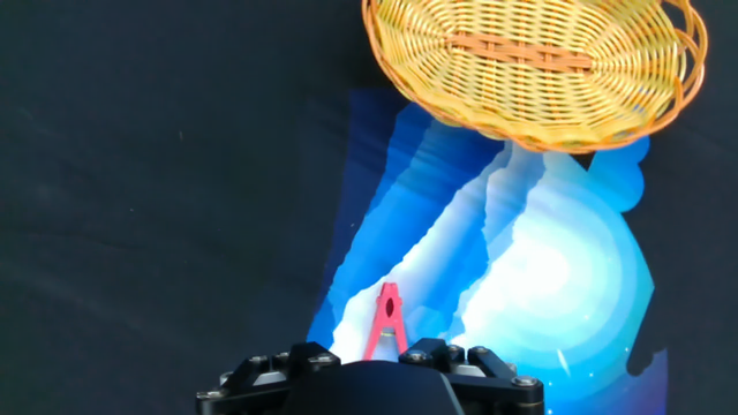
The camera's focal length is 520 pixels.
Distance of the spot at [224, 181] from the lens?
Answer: 13.3 in
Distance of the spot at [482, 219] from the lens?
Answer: 13.9 in
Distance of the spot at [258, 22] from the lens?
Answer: 13.8 in
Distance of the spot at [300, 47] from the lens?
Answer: 13.9 in
